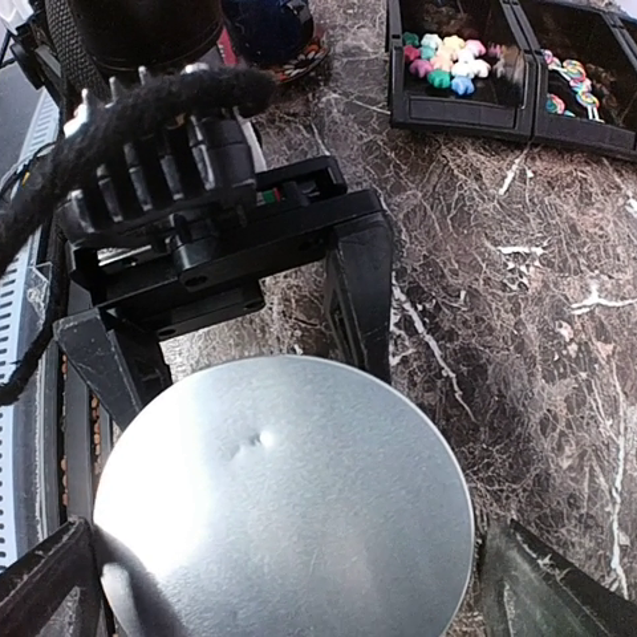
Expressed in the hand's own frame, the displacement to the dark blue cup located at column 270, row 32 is 2.0 cm left, 17.1 cm up and 38.6 cm forward.
